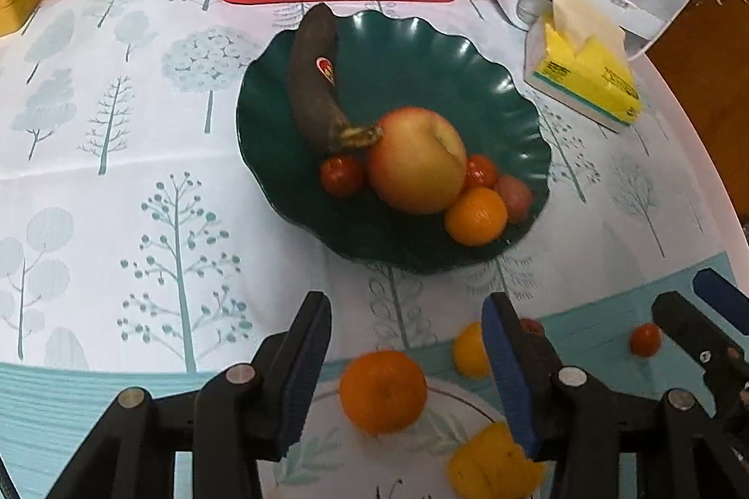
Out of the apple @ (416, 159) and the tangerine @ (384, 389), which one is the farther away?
The apple
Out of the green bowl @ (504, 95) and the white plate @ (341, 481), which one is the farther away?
The green bowl
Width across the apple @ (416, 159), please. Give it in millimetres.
59 mm
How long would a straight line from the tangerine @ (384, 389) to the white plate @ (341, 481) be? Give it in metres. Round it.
0.07 m
